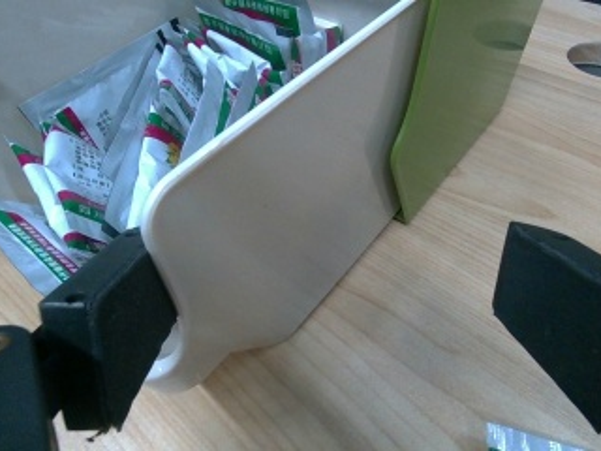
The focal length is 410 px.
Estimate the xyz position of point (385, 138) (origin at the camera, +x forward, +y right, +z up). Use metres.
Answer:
(0.140, 0.029, 0.030)

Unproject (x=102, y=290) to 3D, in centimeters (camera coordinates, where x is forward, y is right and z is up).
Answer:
(6.0, -3.0, -1.0)

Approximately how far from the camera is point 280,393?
158mm

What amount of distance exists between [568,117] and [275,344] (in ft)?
0.74

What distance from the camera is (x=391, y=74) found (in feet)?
0.39

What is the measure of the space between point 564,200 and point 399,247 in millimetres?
93

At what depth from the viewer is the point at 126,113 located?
0.19 meters

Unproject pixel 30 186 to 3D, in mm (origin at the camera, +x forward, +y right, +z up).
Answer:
(175, -117, 17)

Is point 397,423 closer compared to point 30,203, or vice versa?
point 397,423

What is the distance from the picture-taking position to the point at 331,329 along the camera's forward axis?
173 mm

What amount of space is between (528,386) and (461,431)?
0.03m

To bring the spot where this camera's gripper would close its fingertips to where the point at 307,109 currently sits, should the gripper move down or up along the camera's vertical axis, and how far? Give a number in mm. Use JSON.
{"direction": "up", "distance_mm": 29}

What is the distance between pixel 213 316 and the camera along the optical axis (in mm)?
95

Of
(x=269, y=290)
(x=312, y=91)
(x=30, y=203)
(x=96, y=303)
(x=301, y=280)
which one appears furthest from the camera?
(x=30, y=203)

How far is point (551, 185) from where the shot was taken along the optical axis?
0.717ft

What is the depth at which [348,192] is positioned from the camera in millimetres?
128

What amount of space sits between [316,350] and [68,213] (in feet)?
0.37

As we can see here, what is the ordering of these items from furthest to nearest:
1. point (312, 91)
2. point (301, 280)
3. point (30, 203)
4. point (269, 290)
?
point (30, 203), point (301, 280), point (269, 290), point (312, 91)

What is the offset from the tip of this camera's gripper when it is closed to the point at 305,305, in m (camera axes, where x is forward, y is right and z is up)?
(0.053, -0.006, -0.026)

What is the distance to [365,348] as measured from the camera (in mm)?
168

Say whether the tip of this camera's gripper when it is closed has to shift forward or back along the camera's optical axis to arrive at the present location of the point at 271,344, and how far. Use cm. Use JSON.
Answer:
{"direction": "forward", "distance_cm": 5.0}

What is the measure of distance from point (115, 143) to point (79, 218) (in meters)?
0.04

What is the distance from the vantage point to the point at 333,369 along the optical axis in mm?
163

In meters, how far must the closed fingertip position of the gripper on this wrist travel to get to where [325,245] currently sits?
0.03

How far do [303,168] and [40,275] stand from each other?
0.383ft

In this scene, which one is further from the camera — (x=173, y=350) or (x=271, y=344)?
(x=271, y=344)

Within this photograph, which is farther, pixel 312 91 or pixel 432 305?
pixel 432 305
